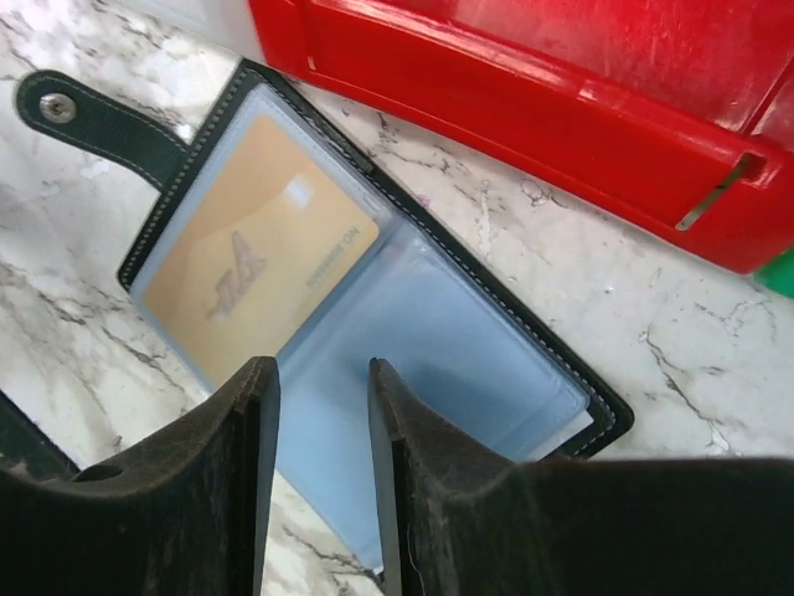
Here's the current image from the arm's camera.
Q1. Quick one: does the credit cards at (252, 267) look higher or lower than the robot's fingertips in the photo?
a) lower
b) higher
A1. b) higher

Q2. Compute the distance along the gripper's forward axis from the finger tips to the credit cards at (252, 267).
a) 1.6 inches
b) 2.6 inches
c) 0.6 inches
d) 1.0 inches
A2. a) 1.6 inches

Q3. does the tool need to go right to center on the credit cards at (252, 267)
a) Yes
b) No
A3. b) No

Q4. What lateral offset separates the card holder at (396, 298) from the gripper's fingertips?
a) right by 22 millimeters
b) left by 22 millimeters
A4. a) right by 22 millimeters

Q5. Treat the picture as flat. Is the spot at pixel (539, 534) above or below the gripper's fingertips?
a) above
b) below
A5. b) below

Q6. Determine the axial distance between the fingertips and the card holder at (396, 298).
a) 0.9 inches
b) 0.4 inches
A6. a) 0.9 inches

